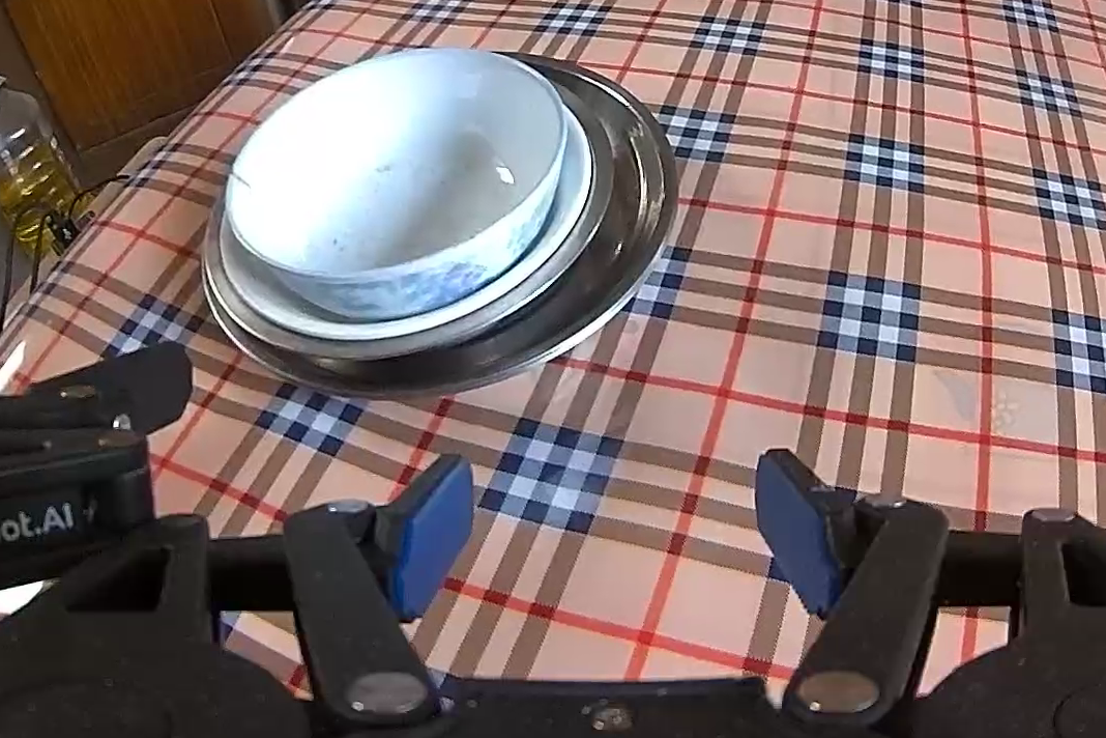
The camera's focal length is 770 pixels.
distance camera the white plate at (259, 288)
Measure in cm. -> 26.0 cm
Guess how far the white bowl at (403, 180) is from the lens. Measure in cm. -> 32.6 cm
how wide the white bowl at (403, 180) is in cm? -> 12.6 cm
